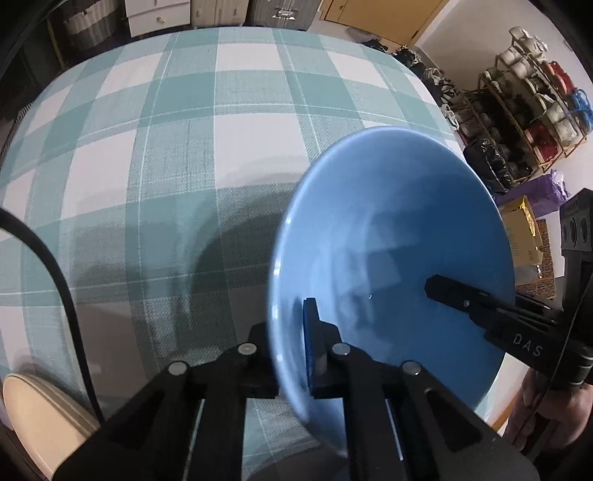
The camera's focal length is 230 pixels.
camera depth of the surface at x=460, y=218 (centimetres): 13.2
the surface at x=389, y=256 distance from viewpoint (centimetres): 15.8
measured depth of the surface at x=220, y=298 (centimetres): 14.1
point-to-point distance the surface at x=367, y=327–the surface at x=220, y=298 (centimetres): 10.5
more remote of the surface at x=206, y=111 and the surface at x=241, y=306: surface at x=206, y=111
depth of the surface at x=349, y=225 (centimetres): 14.5
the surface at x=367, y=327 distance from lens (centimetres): 15.2
